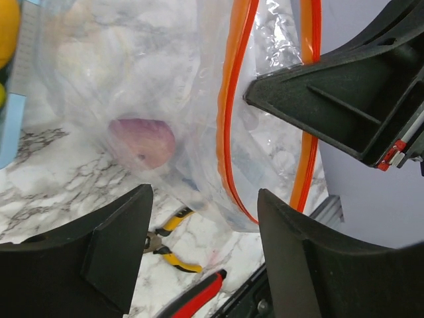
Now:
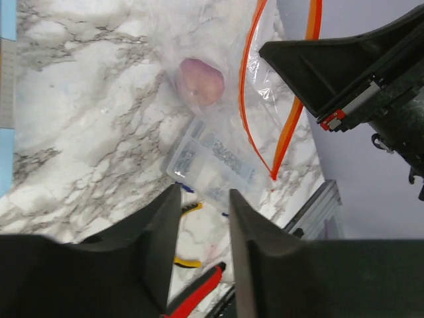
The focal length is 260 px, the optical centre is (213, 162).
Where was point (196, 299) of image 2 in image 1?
[194, 307]
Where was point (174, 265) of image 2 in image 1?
[173, 268]
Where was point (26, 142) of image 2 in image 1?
[33, 118]
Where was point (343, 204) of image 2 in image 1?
[345, 221]
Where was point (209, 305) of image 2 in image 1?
[206, 314]
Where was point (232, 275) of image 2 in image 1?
[232, 285]
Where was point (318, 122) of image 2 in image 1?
moved
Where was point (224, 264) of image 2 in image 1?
[225, 271]
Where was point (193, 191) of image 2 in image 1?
[200, 189]
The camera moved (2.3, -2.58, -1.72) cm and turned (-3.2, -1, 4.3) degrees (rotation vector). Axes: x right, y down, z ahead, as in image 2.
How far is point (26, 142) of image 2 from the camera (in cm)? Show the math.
Match in image 1: (33, 118)
Lens distortion: small
Corrected for the turn = (33, 118) rotated by (3.2, 1, -4.3) degrees = (35, 117)
Parallax in y = 117 − 142 = -25 px
Pixels from centre = 117 − 162 = -45 px
Depth = (focal length × move down − pixels from centre × move ahead) ÷ parallax = (260 × (-2.58) − (-45) × (-1.72)) ÷ (-25) = (-670.8 − 77.4) ÷ (-25) = -748.2 ÷ (-25) = 29.9 cm
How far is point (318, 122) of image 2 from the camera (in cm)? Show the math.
Match in image 1: it moved, so can't triangulate
Depth by eye ≈ 21.3 cm
